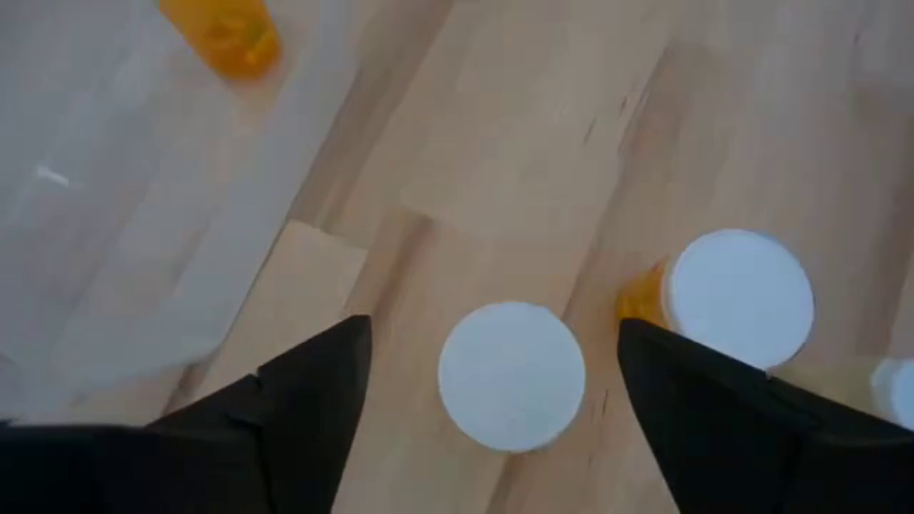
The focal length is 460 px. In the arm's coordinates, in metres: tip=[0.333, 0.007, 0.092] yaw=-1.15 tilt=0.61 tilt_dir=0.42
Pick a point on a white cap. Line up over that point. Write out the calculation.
White cap: at (740, 304)
Where the gripper would land: (493, 351)
Error right in the picture ≈ 0.079 m
Error up in the picture ≈ 0.014 m
Picture right, in the arm's axes = (cos(yaw), sin(yaw)) = (cos(-1.15), sin(-1.15)) = (0.408, -0.913)
Picture up, in the arm's axes = (-sin(yaw), cos(yaw)) = (0.913, 0.408)
Move = error right × picture right + error up × picture up = 0.079 × (0.408, -0.913) + 0.014 × (0.913, 0.408) = (0.045, -0.066) m
Goal = tip + move = (0.333, 0.007) + (0.045, -0.066) = (0.378, -0.059) m
Length of the move = √(0.045² + (-0.066)²) = 0.080 m
Lined up before the move (within 0.02 m)? 0.080 ≥ 0.02, so no
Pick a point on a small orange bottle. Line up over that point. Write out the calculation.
Small orange bottle: at (226, 27)
Where the gripper would land: (493, 351)
Error right in the picture ≈ -0.111 m
Error up in the picture ≈ 0.137 m
Picture right, in the arm's axes = (cos(yaw), sin(yaw)) = (cos(-1.15), sin(-1.15)) = (0.408, -0.913)
Picture up, in the arm's axes = (-sin(yaw), cos(yaw)) = (0.913, 0.408)
Move = error right × picture right + error up × picture up = -0.111 × (0.408, -0.913) + 0.137 × (0.913, 0.408) = (0.080, 0.157) m
Goal = tip + move = (0.333, 0.007) + (0.080, 0.157) = (0.413, 0.164) m
Length of the move = √(0.080² + 0.157²) = 0.176 m
Lined up before the move (within 0.02 m)? 0.176 ≥ 0.02, so no
